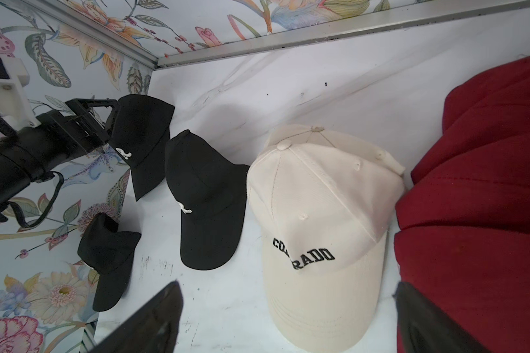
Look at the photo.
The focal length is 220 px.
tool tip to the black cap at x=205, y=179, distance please ~25.8 cm.
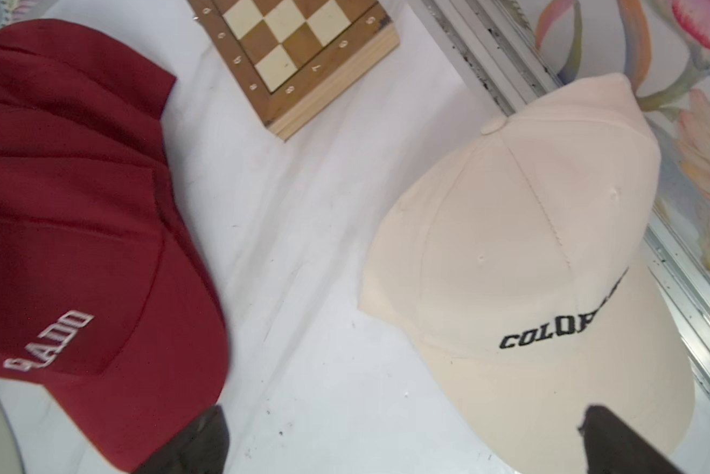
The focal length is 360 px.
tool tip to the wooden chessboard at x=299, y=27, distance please ~27.3 cm.
